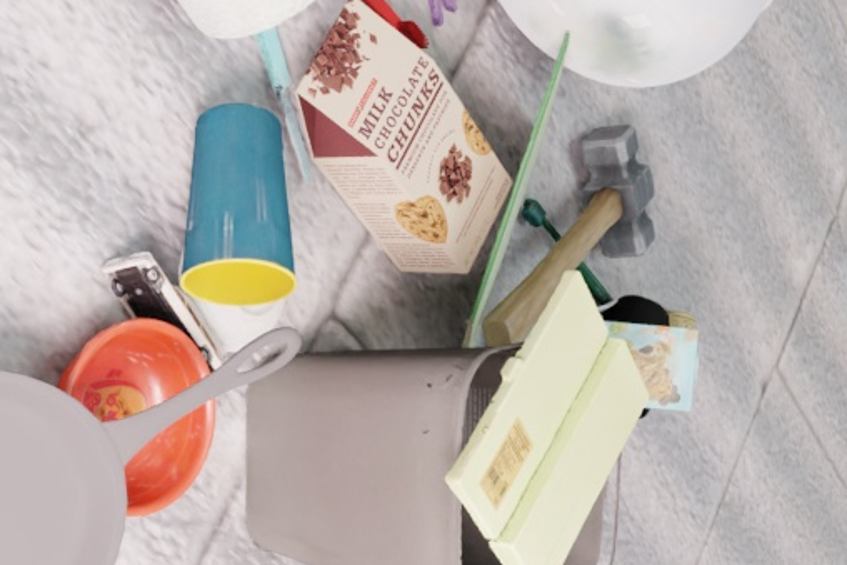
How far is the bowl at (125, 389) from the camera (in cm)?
100.7
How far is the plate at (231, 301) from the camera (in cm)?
109.3
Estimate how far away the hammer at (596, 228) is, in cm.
133.6
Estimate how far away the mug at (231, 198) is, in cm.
103.6
